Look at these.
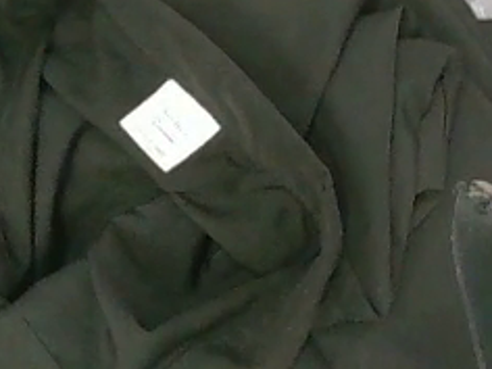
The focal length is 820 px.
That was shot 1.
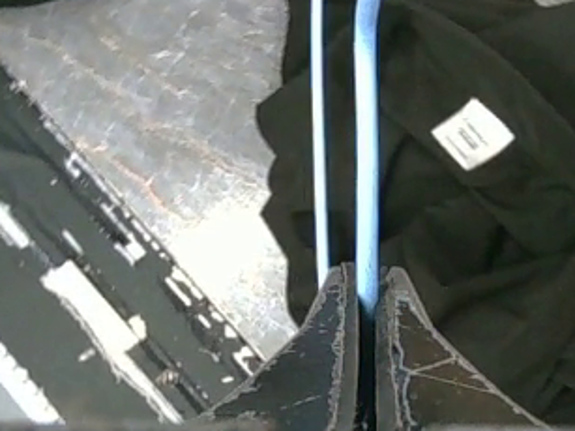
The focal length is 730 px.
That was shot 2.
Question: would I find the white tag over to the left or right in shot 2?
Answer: right

